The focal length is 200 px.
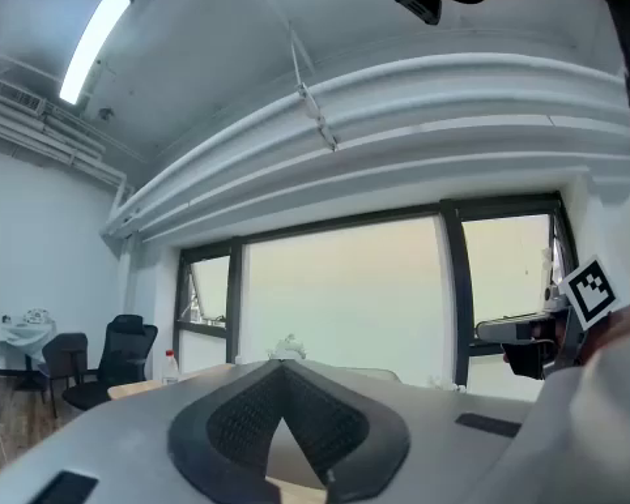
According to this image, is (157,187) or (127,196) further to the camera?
(127,196)

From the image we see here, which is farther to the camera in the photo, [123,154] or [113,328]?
[123,154]

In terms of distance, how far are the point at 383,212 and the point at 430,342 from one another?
867mm

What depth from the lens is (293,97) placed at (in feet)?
2.461

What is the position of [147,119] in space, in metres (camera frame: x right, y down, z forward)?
(-1.818, -1.585, 1.525)

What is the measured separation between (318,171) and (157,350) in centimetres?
226.6

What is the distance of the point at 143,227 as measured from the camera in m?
1.832

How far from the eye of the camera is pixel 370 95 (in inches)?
31.76

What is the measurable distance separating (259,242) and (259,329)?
741 mm

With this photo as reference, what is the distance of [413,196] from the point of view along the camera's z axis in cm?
113.9

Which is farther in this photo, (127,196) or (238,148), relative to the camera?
(127,196)

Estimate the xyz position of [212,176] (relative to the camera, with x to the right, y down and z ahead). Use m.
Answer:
(-0.661, -0.513, 1.157)

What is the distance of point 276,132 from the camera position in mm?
983

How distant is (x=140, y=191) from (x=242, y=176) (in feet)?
3.082

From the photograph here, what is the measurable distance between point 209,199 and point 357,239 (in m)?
1.197

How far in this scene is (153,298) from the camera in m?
1.606

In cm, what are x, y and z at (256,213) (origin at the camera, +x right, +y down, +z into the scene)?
(-40.3, -27.7, 134.1)

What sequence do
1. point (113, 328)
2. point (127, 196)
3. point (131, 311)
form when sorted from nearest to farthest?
1. point (113, 328)
2. point (131, 311)
3. point (127, 196)

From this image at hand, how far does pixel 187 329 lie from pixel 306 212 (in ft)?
5.684

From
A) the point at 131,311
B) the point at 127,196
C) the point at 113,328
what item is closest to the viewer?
the point at 113,328

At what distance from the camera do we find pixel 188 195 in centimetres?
129.9

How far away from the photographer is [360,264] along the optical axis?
1.350m

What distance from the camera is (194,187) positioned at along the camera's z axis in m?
1.228
